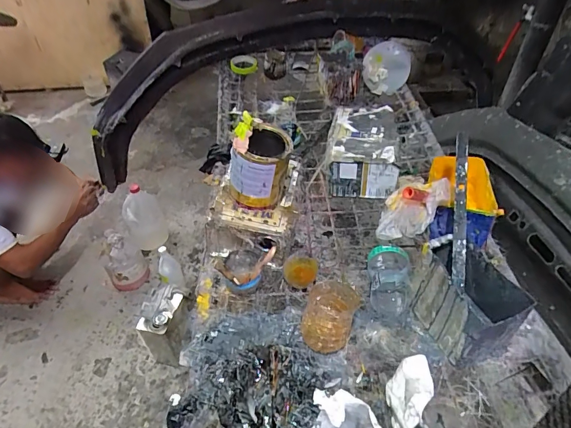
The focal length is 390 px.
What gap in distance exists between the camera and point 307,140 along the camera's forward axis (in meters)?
1.114

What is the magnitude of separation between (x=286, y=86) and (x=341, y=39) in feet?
0.942

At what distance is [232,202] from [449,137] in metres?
1.436

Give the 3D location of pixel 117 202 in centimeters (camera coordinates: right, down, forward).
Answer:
(-90.2, -6.2, 207.0)

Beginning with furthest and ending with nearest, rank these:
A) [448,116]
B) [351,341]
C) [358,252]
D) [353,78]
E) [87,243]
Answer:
1. [87,243]
2. [448,116]
3. [353,78]
4. [358,252]
5. [351,341]

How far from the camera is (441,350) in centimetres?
63.6

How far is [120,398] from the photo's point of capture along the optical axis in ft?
4.395

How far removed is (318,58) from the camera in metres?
1.312

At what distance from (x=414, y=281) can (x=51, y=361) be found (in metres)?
1.423

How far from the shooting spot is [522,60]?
2166 millimetres

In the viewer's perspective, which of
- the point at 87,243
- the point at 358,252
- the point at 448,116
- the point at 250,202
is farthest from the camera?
the point at 87,243

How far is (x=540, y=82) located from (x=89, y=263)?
2.091 meters

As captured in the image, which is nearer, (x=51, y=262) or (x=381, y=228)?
(x=381, y=228)

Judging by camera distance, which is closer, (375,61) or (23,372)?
(375,61)

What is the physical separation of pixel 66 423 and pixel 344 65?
1.506 m

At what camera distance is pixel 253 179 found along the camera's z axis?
68.5 cm

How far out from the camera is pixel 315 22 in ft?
4.181

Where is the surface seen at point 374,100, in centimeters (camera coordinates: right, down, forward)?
(29.2, -37.2, 125.7)

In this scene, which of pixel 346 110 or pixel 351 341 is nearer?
pixel 351 341

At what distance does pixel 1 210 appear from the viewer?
1.579 metres

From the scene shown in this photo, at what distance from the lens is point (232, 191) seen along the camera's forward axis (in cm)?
73.1

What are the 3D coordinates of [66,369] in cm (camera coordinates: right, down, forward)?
(-81.1, 57.8, 142.7)

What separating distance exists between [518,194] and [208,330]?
1.310 metres
